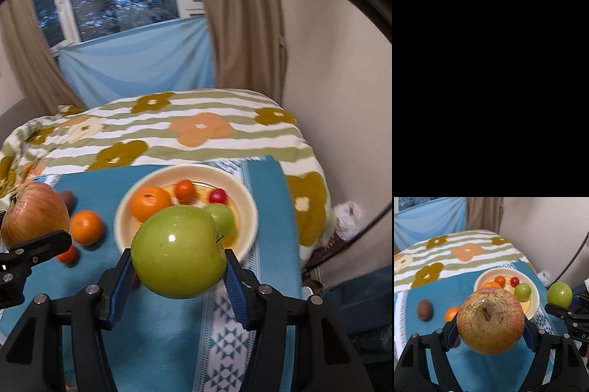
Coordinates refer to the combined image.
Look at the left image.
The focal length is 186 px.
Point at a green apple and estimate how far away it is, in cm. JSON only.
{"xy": [179, 251], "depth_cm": 8.1}
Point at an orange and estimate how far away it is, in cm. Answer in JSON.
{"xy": [86, 226], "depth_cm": 25.6}
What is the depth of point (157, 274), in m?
0.084
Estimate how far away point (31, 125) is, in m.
0.937
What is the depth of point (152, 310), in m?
0.210
